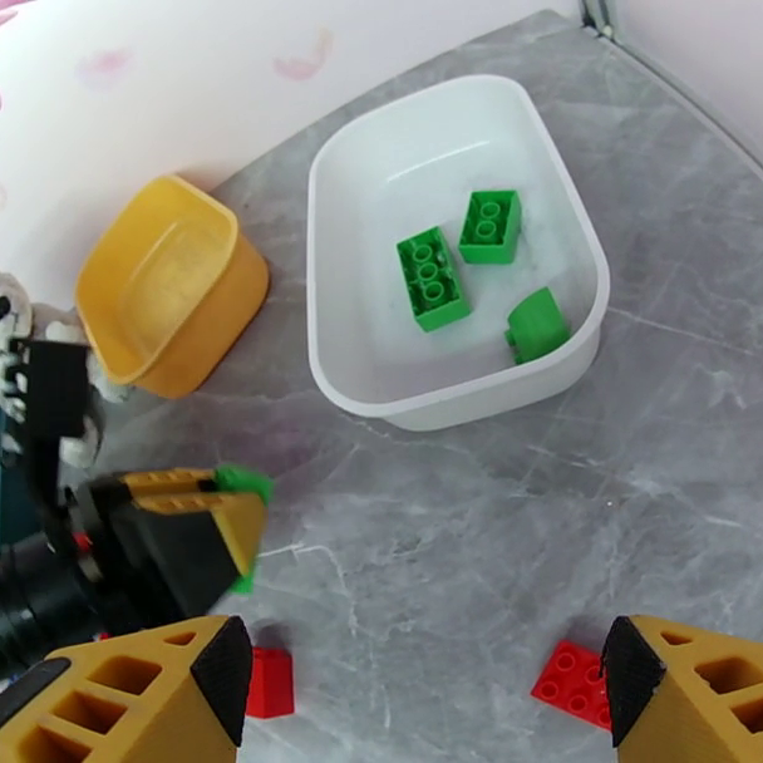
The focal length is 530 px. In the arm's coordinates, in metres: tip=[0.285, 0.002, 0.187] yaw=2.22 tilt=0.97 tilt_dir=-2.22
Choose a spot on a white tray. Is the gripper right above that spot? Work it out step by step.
White tray: at (458, 408)
Going straight down, the gripper lands at: (559, 623)
Offset right in the picture ≈ -0.038 m
Offset up in the picture ≈ 0.109 m
Picture right, in the arm's axes = (cos(yaw), sin(yaw)) = (cos(2.22), sin(2.22)) = (-0.605, 0.797)
Picture up, in the arm's axes = (-sin(yaw), cos(yaw)) = (-0.797, -0.605)
Move = offset right * picture right + offset up * picture up = -0.038 * (-0.605, 0.797) + 0.109 * (-0.797, -0.605) = (-0.064, -0.096) m
Target = tip + move = (0.285, 0.002) + (-0.064, -0.096) = (0.221, -0.094) m
Length of the move = sqrt((-0.064)^2 + (-0.096)^2) = 0.115 m
Lined up (within 0.02 m)? 0.115 >= 0.02, so no
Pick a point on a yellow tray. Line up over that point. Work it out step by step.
Yellow tray: at (220, 306)
Going straight down, the gripper lands at: (559, 623)
Offset right in the picture ≈ -0.215 m
Offset up in the picture ≈ 0.216 m
Picture right, in the arm's axes = (cos(yaw), sin(yaw)) = (cos(2.22), sin(2.22)) = (-0.605, 0.797)
Picture up, in the arm's axes = (-sin(yaw), cos(yaw)) = (-0.797, -0.605)
Move = offset right * picture right + offset up * picture up = -0.215 * (-0.605, 0.797) + 0.216 * (-0.797, -0.605) = (-0.042, -0.302) m
Target = tip + move = (0.285, 0.002) + (-0.042, -0.302) = (0.243, -0.300) m
Length of the move = sqrt((-0.042)^2 + (-0.302)^2) = 0.305 m
Lined up before the move (within 0.02 m)? 0.305 >= 0.02, so no
